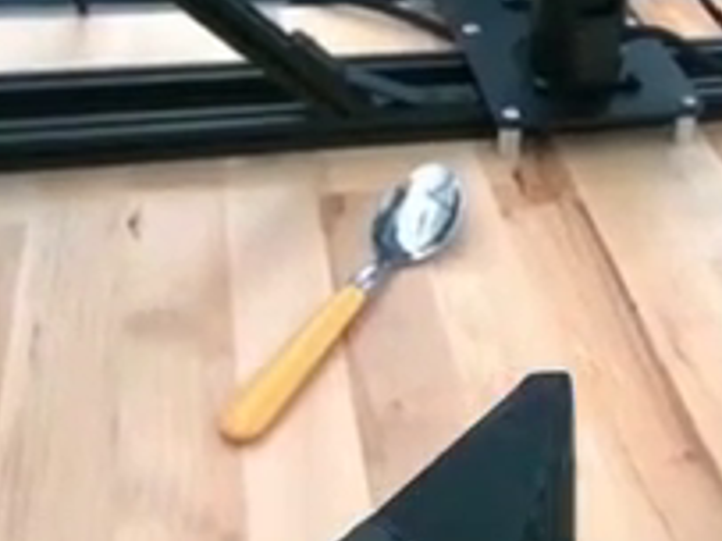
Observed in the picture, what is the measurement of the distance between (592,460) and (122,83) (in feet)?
1.16

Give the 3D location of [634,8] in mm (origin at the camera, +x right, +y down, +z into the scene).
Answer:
(183, -175, 747)

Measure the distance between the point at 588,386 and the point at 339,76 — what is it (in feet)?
0.79

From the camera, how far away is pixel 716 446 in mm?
460

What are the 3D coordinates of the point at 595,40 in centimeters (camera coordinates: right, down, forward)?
(13.2, -12.9, 63.1)

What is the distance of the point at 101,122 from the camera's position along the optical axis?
64.2 centimetres

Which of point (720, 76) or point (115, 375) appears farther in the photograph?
point (720, 76)

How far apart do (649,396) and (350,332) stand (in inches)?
5.34

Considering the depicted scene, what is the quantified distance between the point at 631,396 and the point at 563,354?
1.54 inches

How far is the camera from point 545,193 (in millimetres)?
607

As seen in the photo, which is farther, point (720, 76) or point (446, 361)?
point (720, 76)

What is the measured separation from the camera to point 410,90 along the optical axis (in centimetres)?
65.8

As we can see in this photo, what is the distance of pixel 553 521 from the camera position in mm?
81

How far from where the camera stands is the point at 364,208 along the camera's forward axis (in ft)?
1.98

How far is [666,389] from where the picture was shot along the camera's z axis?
48.9 cm

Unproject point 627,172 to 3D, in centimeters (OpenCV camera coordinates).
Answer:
(14.8, -5.4, 62.5)

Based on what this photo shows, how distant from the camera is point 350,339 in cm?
52.2

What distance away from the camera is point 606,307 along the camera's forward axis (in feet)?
1.75

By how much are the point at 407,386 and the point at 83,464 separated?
0.420 feet
